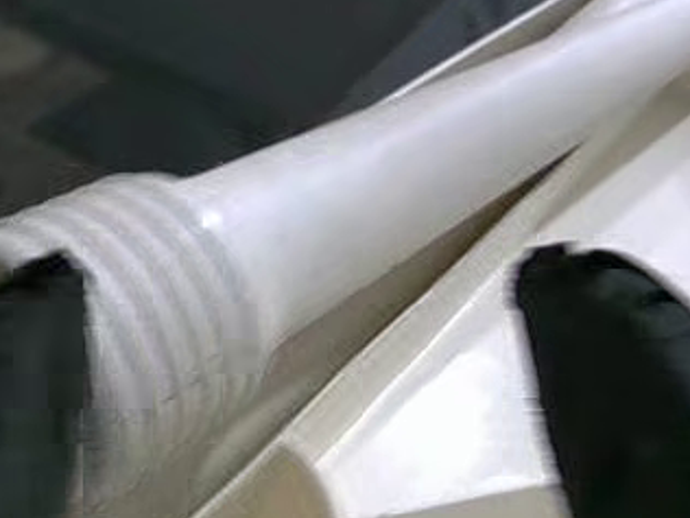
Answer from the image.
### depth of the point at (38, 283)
0.092 m

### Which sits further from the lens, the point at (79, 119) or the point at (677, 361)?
the point at (79, 119)

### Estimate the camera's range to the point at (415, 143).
0.185 m

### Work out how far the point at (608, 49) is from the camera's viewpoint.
0.266 m

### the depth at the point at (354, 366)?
0.194 m

